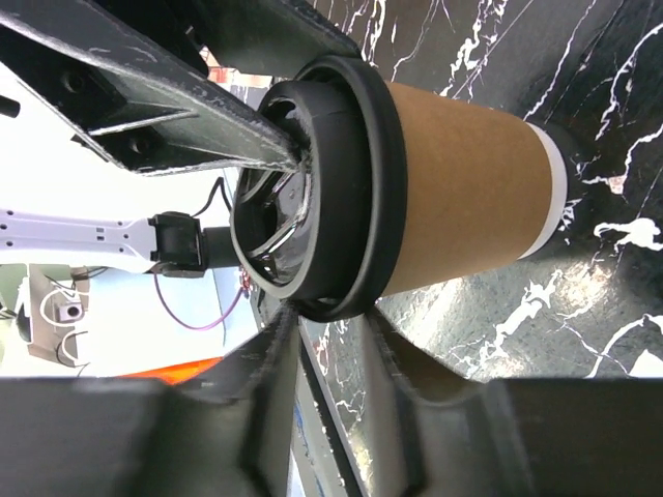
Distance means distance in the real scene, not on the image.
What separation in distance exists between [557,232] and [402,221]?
8.7cm

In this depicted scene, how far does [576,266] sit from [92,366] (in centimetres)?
103.5

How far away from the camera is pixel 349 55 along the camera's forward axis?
0.432ft

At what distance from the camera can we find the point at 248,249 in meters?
0.152

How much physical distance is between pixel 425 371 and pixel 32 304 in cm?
108.6

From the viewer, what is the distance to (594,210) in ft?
0.475

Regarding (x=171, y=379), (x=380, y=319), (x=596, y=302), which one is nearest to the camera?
(x=380, y=319)

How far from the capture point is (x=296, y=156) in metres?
0.126

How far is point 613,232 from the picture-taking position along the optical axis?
0.139 meters

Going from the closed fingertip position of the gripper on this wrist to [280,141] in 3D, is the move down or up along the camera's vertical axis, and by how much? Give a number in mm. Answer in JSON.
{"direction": "up", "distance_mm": 53}

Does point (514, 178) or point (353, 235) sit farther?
point (514, 178)

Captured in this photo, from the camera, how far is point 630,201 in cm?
13.3

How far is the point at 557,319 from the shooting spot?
161 mm

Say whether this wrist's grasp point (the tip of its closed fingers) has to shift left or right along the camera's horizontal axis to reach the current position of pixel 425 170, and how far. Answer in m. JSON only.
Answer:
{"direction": "right", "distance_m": 0.027}

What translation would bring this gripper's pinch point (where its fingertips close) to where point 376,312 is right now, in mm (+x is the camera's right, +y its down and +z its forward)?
(14, -1, -25)

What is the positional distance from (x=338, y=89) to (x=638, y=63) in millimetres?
98

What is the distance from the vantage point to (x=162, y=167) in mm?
157

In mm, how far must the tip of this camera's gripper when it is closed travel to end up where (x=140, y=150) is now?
96

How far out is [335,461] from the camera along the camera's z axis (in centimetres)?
38.2

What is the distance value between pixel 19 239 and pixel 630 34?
20.72 inches

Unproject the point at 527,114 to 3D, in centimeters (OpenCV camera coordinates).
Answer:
(8.0, -5.8, 16.7)

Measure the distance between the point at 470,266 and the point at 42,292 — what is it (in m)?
1.058

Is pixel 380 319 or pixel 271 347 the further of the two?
pixel 380 319

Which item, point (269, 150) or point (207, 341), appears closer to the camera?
point (269, 150)

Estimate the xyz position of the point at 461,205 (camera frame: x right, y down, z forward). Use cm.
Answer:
(3.8, -1.4, 12.2)

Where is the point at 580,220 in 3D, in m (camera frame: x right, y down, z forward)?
(0.091, -0.012, 0.150)

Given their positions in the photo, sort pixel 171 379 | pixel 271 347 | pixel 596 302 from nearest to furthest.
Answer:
pixel 271 347 < pixel 596 302 < pixel 171 379
